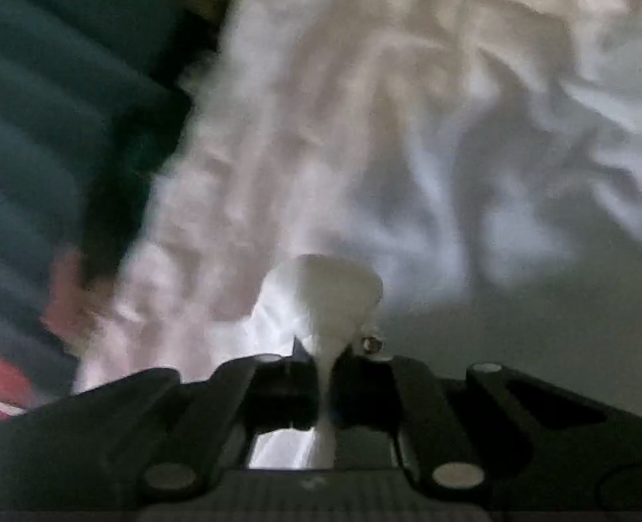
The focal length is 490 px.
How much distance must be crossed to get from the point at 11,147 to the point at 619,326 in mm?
1490

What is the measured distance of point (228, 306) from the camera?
0.371 metres

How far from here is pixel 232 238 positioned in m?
0.395

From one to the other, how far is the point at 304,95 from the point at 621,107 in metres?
0.258

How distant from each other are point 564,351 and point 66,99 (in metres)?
1.446

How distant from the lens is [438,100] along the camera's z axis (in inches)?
10.37

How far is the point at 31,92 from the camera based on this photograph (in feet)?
3.905

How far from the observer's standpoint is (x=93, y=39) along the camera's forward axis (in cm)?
123.1

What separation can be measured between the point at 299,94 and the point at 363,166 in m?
0.128

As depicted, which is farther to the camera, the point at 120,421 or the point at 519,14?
the point at 519,14

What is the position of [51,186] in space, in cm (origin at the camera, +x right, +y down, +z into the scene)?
(-78.7, -20.8, 127.2)

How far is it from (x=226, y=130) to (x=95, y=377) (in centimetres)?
30.9

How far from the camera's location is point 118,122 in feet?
4.327

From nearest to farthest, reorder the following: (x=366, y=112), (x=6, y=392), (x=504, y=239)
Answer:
(x=504, y=239) < (x=366, y=112) < (x=6, y=392)

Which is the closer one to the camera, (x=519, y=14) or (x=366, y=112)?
(x=519, y=14)

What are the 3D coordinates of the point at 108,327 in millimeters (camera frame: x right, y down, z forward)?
(-238, 78, 514)

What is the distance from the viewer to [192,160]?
1.622 ft

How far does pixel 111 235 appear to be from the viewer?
1196mm

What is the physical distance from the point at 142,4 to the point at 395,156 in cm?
134.9

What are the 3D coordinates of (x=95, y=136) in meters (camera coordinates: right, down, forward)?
(-0.659, -0.354, 1.300)

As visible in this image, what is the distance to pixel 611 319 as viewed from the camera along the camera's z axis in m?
0.153

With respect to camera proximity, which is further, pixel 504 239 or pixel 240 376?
pixel 504 239

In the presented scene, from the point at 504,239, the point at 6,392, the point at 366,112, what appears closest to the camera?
the point at 504,239
